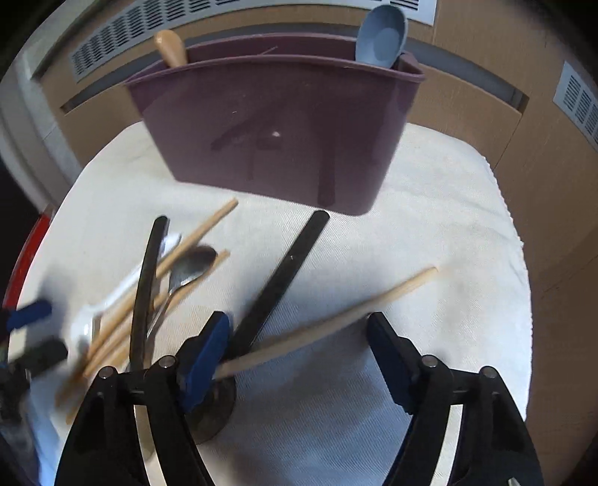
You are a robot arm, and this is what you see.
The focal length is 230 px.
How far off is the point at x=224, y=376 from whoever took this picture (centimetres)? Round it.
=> 10 centimetres
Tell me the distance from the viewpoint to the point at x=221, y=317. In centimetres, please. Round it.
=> 10 centimetres
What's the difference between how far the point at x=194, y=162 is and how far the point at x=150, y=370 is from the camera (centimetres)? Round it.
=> 9 centimetres
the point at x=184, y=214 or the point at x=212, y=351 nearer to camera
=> the point at x=212, y=351
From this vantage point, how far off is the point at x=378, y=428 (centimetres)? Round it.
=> 9 centimetres
